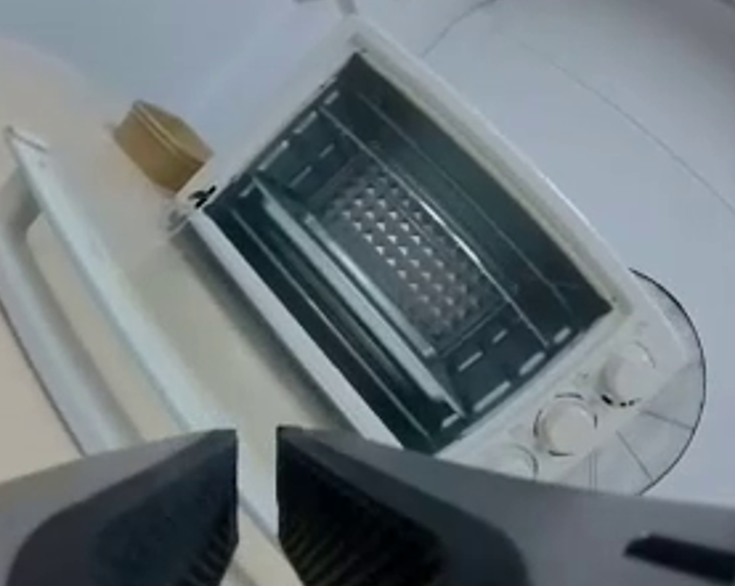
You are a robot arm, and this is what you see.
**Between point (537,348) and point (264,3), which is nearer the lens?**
point (537,348)

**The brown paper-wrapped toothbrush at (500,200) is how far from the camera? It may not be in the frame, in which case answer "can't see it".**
can't see it

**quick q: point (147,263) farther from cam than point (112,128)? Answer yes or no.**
no

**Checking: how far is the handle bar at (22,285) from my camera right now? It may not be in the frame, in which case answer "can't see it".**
approx. 132mm

